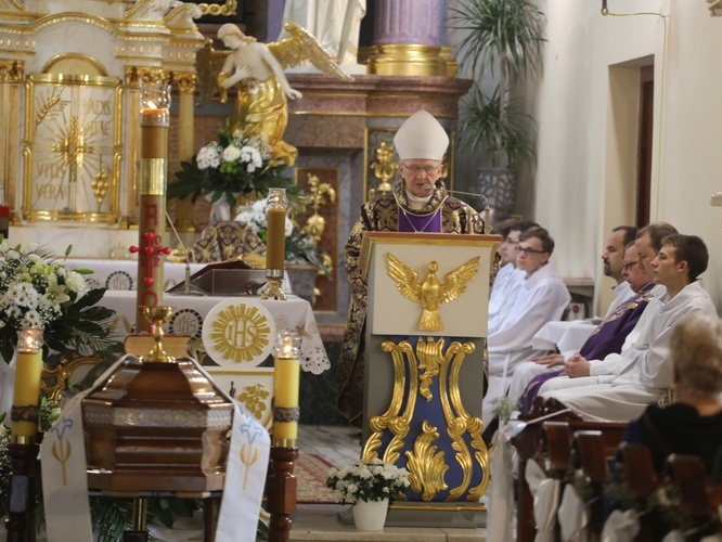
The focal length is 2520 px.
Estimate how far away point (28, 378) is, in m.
7.080
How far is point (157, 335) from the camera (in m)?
7.028
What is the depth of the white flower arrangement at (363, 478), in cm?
996.7
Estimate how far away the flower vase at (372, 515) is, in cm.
1004.5
